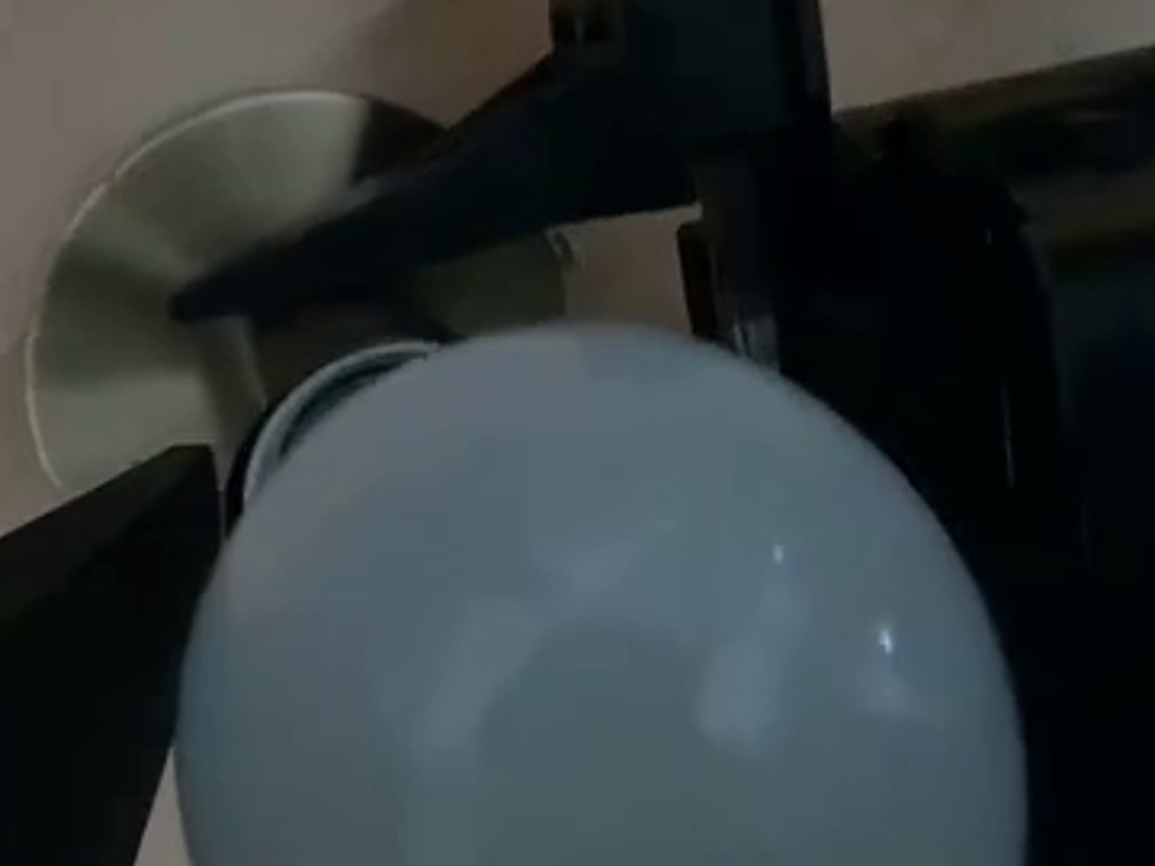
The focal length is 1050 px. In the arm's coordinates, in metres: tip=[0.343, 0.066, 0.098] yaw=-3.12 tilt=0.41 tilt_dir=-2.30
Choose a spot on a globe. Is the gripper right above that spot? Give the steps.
Globe: at (601, 604)
Going straight down, the gripper lands at: (532, 479)
Offset right in the picture: about -0.014 m, ignoring height (the point only appears right of the landing spot because of the viewpoint)
Offset up in the picture: about 0.003 m
Picture right, in the arm's axes = (cos(yaw), sin(yaw)) = (cos(-3.12), sin(-3.12)) = (-1.000, -0.022)
Picture up, in the arm's axes = (-sin(yaw), cos(yaw)) = (0.022, -1.000)
Move = offset right * picture right + offset up * picture up = -0.014 * (-1.000, -0.022) + 0.003 * (0.022, -1.000) = (0.014, -0.003) m
New position = tip + move = (0.343, 0.066) + (0.014, -0.003) = (0.357, 0.063) m
Distance to move = sqrt(0.014^2 + (-0.003)^2) = 0.014 m
Lined up (within 0.02 m)? 0.014 < 0.02, so yes
